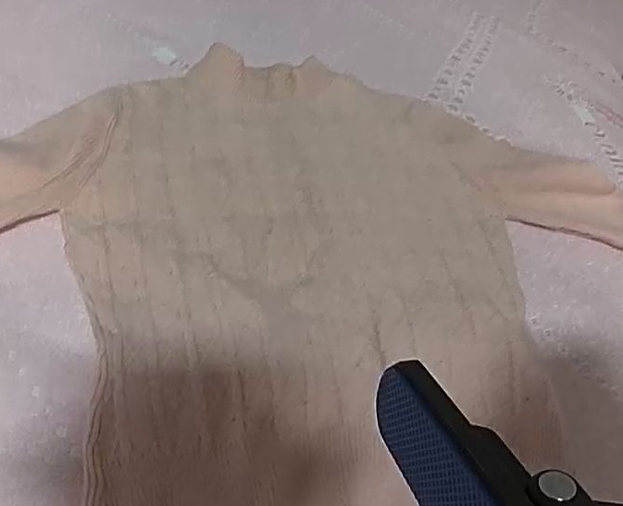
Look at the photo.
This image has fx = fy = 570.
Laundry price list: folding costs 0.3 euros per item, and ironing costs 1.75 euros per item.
(1) Which has more distance from the camera: the surface at <430, 85> or the surface at <300, 262>?
Solution: The surface at <430, 85>.
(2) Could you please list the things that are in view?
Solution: A knitted sweater, a pale pinkish cloth beneath it, and a black and blue gripper finger at the lower right are in view.
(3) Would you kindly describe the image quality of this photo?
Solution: The photo is rather soft and grainy, with dim, uneven lighting and a shadow across the lower part.
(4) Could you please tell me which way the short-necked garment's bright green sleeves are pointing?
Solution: The sleeves are actually a pale peach or beige colour rather than bright green, and they stretch out to the left and right.
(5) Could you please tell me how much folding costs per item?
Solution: 0.3 euros
(6) Could you work out the distance between the pink bed near <58, 5> and the surface at <533, 352>?
Solution: 26.4 inches.
